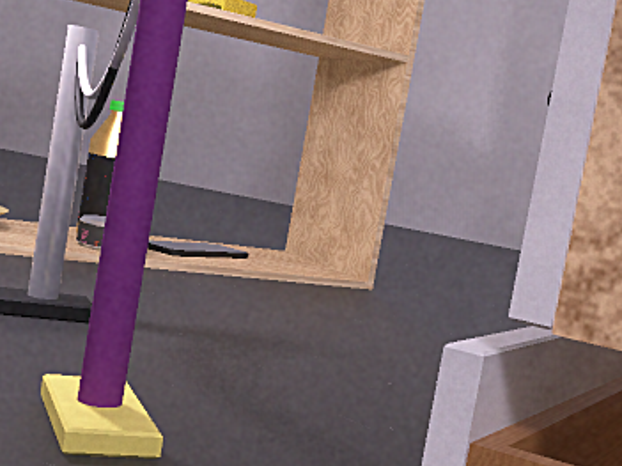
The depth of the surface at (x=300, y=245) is 1.7 m.
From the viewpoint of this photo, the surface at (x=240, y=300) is 1.2 m away.
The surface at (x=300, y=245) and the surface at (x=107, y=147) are 0.4 m apart.
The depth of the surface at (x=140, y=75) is 0.6 m.
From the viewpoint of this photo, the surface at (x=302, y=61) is 3.0 m away.
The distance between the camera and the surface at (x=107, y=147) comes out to 1.5 m.
